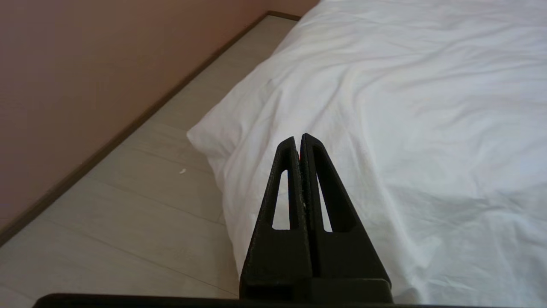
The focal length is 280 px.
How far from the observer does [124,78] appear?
1.115 meters

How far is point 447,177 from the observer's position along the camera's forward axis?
40.7 centimetres

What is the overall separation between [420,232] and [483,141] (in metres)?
0.174

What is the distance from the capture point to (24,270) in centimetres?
79.6

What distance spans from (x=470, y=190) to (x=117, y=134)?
122.3cm

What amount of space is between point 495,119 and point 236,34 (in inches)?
72.29

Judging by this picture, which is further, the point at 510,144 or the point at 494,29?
the point at 494,29

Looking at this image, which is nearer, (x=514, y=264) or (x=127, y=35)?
(x=514, y=264)

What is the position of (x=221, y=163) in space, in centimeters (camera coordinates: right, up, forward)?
(-11.4, -1.1, 59.0)

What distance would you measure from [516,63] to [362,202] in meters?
0.557

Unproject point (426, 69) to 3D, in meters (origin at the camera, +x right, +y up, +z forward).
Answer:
(0.310, 0.181, 0.562)

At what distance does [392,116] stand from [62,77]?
0.979 m

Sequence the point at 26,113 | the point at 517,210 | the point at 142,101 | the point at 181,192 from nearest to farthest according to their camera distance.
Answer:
the point at 517,210, the point at 26,113, the point at 181,192, the point at 142,101

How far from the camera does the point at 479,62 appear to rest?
62.1 cm

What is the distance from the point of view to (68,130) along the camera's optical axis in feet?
3.094

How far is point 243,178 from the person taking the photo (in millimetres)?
485

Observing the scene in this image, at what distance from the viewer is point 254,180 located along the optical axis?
445 millimetres

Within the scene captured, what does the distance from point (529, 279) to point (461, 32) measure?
2.131 ft

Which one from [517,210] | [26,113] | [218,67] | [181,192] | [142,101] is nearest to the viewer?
[517,210]

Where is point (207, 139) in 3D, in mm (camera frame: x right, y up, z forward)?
(-141, 38, 585)

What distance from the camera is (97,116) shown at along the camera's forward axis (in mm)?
1041

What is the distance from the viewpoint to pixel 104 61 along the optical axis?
1.002 m

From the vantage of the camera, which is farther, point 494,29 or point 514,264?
point 494,29
